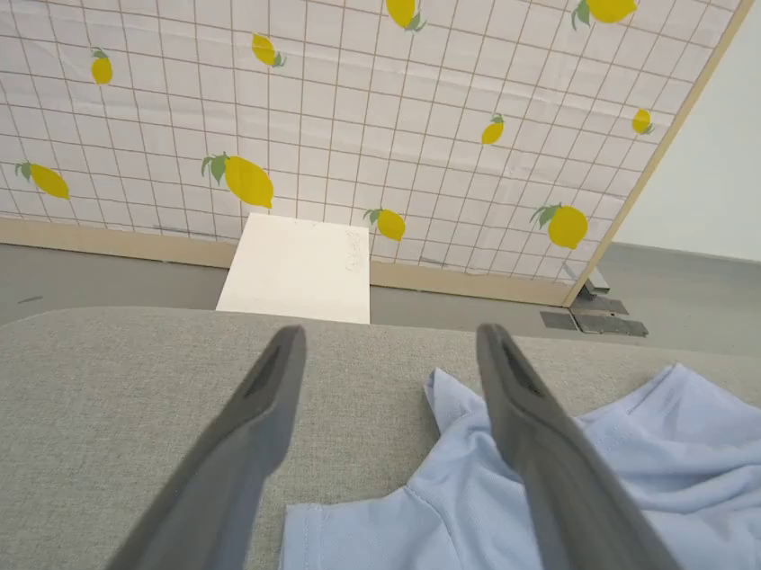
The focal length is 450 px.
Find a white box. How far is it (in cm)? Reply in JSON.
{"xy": [298, 269], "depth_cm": 67.5}
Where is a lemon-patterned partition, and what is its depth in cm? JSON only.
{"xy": [303, 117], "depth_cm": 64.4}
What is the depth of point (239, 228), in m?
0.772
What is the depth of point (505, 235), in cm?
79.1
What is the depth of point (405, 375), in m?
0.297
